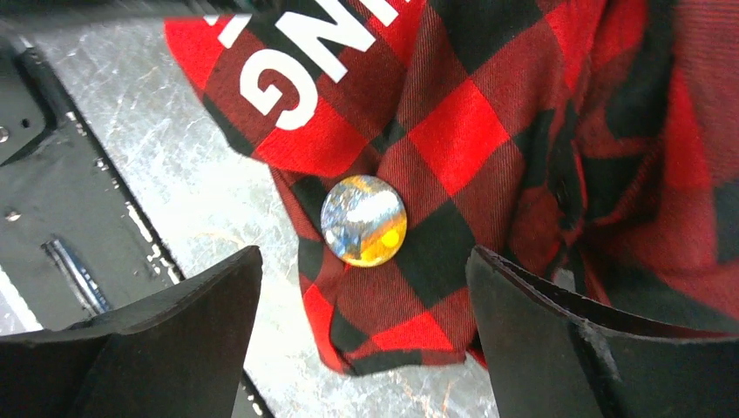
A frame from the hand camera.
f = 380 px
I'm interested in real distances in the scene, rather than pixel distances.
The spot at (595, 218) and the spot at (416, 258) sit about 8 centimeters from each other.
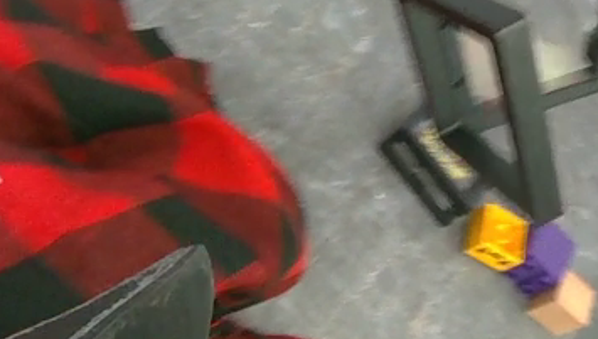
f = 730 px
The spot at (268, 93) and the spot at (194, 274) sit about 31 centimeters from each other.
